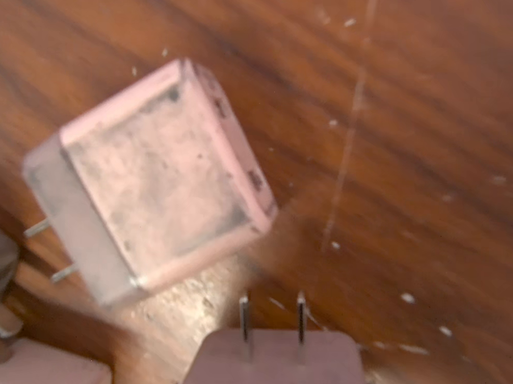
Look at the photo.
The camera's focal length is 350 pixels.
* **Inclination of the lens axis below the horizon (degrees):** 78
